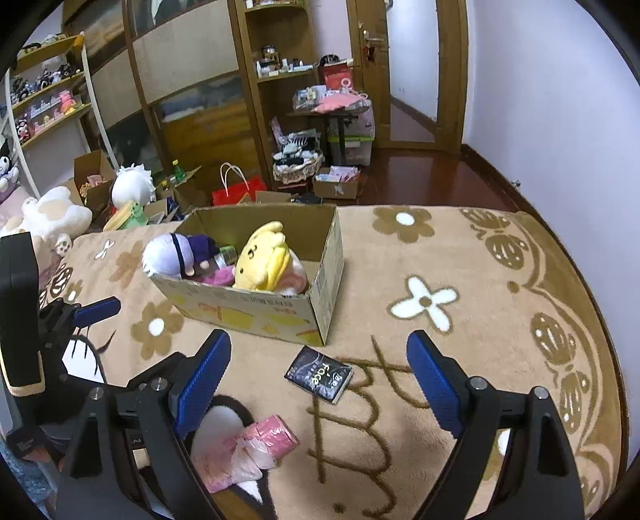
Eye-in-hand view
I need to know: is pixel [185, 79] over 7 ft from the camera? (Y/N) N
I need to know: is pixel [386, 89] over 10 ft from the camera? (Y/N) N
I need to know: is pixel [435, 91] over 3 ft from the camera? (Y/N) Y
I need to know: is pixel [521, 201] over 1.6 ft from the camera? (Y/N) Y
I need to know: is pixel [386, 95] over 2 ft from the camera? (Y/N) Y
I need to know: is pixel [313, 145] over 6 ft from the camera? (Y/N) N
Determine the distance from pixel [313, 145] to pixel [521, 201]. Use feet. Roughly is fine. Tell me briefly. Looks like 4 ft.
